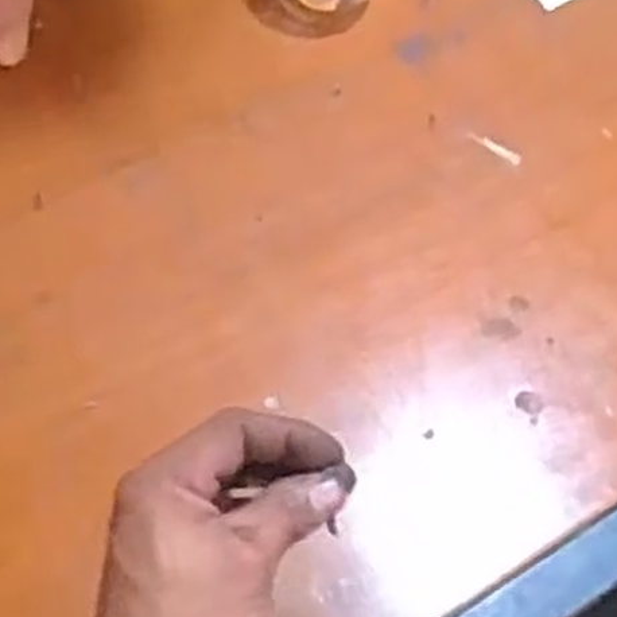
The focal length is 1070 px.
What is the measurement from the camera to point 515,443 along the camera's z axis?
2.274ft

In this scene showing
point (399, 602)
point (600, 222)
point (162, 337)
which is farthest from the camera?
point (600, 222)

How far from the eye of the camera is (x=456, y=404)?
70.8 centimetres

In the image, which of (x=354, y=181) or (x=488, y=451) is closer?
(x=488, y=451)

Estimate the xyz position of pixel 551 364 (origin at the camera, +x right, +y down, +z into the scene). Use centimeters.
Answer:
(16.4, 3.8, 72.4)

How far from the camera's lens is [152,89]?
2.738ft

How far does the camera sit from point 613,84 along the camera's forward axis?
89.5cm

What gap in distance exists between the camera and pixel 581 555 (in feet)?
2.14

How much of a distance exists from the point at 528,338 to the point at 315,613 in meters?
0.24

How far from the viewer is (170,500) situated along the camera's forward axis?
40.8 centimetres

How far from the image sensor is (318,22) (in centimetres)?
89.2

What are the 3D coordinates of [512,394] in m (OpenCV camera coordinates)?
(0.135, 0.056, 0.709)

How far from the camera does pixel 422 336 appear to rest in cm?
73.1

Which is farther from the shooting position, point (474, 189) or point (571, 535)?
point (474, 189)

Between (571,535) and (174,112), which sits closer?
(571,535)

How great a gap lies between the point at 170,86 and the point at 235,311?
8.41 inches

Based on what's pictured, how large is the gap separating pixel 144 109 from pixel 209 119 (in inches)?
1.98

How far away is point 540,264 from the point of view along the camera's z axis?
0.78 metres

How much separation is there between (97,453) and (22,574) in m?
0.08

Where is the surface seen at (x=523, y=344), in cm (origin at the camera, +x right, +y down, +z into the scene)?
(14.6, 2.4, 73.2)

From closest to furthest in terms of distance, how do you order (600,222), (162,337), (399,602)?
(399,602), (162,337), (600,222)

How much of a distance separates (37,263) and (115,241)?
5.6 cm

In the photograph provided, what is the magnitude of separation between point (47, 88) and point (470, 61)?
0.35m
